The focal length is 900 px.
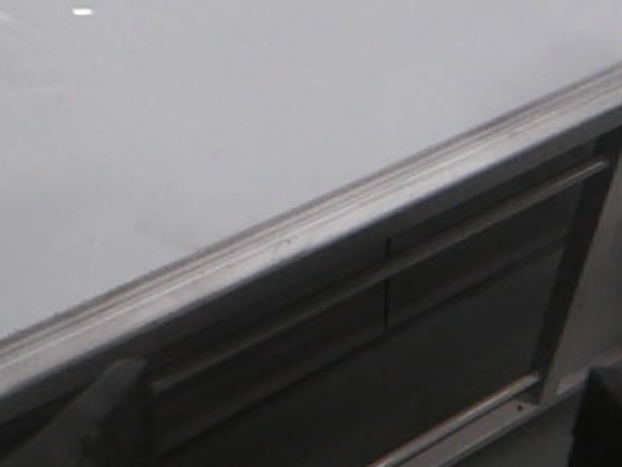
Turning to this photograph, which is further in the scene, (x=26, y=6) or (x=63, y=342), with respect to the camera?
(x=63, y=342)

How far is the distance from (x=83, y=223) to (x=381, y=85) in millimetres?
123

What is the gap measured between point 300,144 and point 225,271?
55 millimetres

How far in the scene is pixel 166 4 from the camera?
31.2 centimetres

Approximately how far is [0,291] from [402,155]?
15.6 cm

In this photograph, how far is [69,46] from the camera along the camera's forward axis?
0.303 m

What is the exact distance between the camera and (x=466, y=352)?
1228 mm

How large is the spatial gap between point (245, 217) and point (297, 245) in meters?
0.023

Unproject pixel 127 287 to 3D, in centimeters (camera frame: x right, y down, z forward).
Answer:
(-6.5, 1.9, 33.2)

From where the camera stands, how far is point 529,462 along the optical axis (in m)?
1.154

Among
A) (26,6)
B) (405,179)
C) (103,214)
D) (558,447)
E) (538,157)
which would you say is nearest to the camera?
(26,6)

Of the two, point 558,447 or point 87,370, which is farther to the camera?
point 558,447

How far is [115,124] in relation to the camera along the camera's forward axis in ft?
1.033

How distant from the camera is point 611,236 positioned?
22.86 inches

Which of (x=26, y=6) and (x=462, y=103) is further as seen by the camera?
(x=462, y=103)

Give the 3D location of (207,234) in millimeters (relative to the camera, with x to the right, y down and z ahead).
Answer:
(-38, 0, 339)

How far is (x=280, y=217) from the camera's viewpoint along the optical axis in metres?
0.349

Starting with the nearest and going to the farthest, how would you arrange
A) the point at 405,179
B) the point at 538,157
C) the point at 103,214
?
the point at 103,214
the point at 405,179
the point at 538,157

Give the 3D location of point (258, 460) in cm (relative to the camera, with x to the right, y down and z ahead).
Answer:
(-6.3, 28.0, 115.5)

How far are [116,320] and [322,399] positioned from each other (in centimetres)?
88.8

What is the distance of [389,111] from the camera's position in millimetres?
356

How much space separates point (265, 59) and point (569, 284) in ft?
1.177

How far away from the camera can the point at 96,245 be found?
32.3 cm
